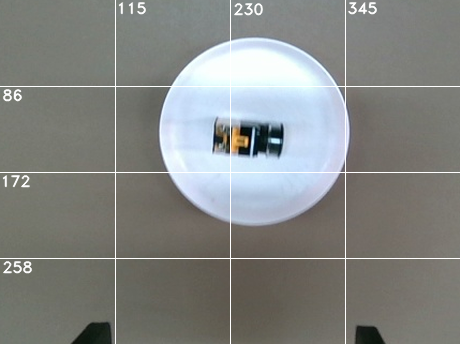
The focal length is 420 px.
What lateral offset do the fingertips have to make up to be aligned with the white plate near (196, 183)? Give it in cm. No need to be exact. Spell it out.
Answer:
Six centimetres to the left.
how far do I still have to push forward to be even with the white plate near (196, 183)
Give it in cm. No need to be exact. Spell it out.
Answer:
Twenty-seven centimetres.
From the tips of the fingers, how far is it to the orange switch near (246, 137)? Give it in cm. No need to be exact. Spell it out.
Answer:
Twenty-four centimetres.
